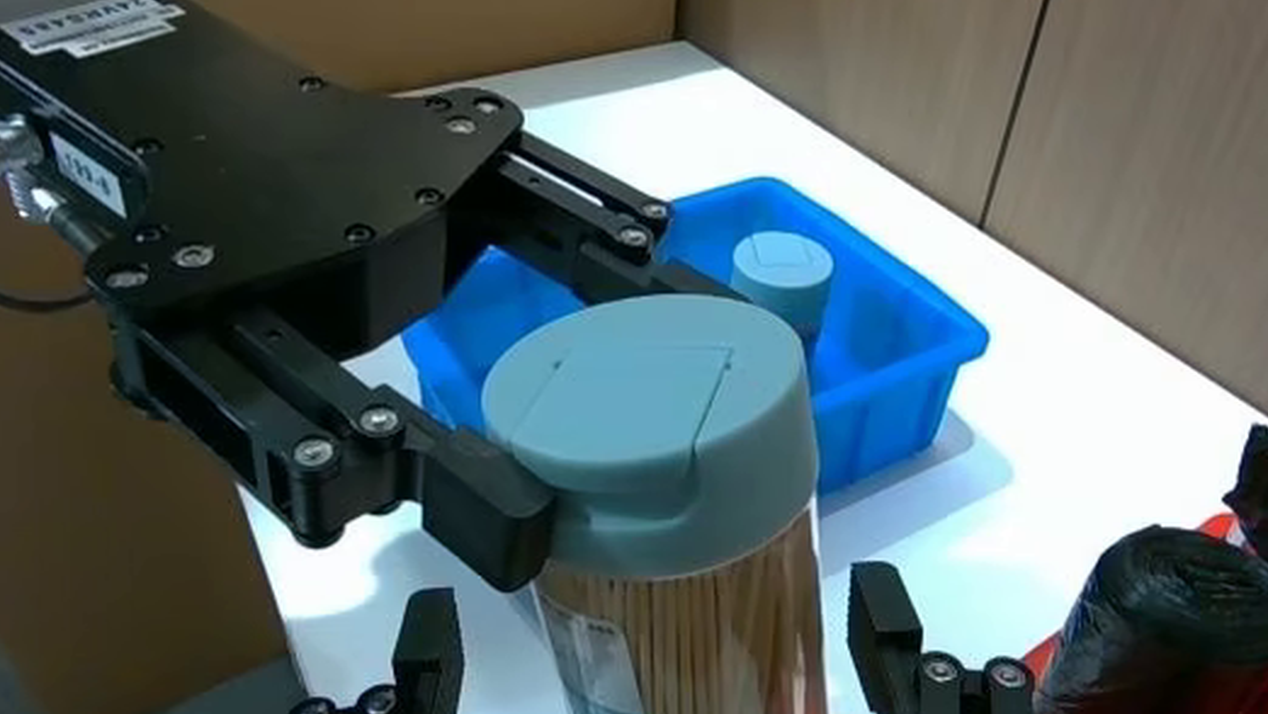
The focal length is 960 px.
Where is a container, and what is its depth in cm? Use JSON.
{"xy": [661, 411], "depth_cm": 13.4}
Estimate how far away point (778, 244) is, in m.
0.479
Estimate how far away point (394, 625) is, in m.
0.391
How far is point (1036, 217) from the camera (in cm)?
62.2
